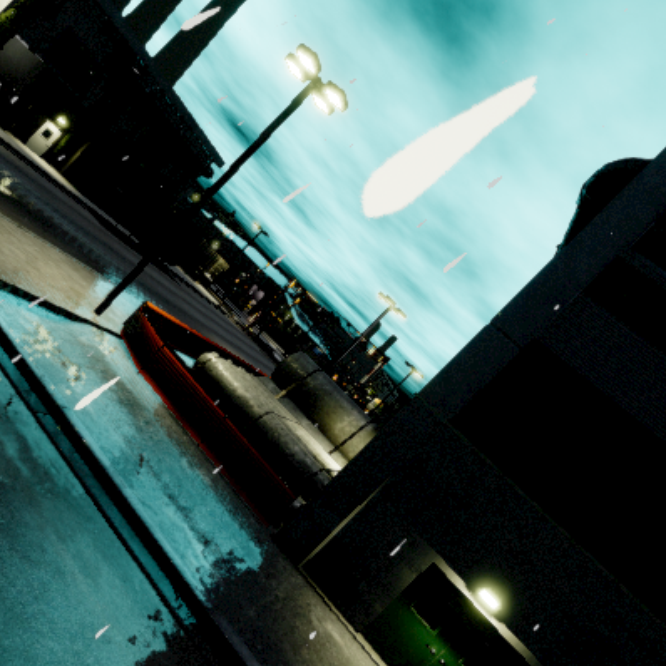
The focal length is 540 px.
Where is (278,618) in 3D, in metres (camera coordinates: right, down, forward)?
(-1.11, 5.76, 10.28)

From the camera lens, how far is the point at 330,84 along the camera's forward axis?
53.4 feet

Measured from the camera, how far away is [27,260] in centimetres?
1515

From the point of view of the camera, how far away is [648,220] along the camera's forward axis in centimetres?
1330

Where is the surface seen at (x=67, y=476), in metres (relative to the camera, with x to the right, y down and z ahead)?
(-4.29, 2.32, 8.18)

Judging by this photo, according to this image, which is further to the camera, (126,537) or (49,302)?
(49,302)

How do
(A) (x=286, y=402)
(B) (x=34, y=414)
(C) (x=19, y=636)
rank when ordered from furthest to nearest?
(A) (x=286, y=402) > (B) (x=34, y=414) > (C) (x=19, y=636)

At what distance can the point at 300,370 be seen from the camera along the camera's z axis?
22238mm

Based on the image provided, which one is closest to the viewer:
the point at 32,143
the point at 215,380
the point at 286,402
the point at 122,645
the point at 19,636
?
the point at 19,636

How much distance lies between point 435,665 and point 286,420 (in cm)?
840

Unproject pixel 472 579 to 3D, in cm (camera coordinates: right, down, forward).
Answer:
(315, 566, 1202)

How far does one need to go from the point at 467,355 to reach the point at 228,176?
899 centimetres

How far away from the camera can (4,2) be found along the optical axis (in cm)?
3093

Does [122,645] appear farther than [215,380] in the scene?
No

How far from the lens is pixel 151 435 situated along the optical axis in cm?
1247

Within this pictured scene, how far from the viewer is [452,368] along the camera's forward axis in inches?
522

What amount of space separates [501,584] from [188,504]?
7223 mm

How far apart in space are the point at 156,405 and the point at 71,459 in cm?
573

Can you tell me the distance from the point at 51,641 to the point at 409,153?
6777mm

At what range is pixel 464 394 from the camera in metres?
13.0

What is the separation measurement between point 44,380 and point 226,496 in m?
5.34

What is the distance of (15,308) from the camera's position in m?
12.8
